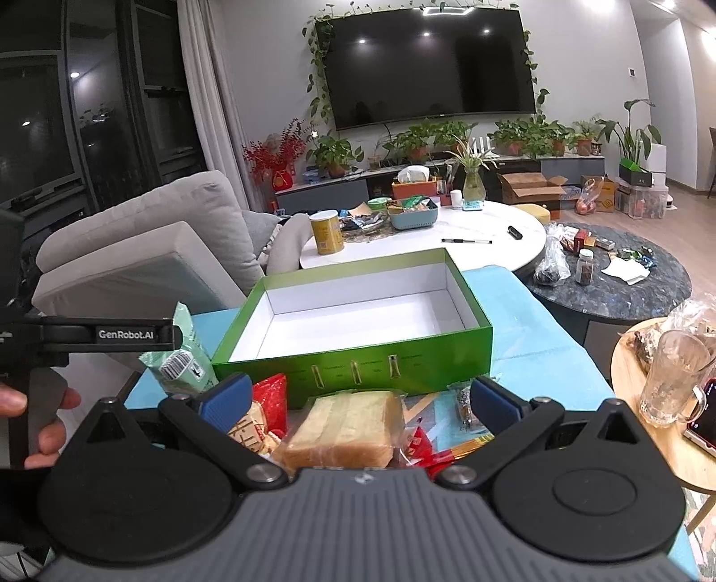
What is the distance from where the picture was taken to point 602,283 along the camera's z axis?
0.704m

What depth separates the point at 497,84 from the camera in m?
1.963

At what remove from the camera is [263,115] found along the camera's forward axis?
7.118 feet

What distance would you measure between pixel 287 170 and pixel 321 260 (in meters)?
1.654

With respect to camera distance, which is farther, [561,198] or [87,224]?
[561,198]

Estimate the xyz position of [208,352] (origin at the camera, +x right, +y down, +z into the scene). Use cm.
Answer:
(-22.1, 8.0, 44.2)

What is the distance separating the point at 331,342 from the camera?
420 mm

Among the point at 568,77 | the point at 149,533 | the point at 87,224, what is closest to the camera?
the point at 149,533

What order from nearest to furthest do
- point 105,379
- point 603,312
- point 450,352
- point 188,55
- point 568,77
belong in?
1. point 450,352
2. point 603,312
3. point 105,379
4. point 188,55
5. point 568,77

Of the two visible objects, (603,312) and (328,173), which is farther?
(328,173)

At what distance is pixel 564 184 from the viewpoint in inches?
82.66

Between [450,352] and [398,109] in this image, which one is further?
[398,109]

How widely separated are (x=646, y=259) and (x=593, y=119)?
221.5 centimetres

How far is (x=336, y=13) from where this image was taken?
69.12 inches

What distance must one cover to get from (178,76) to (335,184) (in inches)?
57.00

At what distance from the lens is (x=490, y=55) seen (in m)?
1.850

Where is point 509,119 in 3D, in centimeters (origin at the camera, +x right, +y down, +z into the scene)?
(113.2, -136.1, 211.0)

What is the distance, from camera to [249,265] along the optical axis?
68.0 centimetres

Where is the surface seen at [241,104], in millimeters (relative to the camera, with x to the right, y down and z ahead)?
(-913, -1472, 2118)

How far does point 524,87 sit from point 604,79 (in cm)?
90.6

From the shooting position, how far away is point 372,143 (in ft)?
7.508

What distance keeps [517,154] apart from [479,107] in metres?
0.454

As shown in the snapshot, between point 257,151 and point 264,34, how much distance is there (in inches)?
38.46
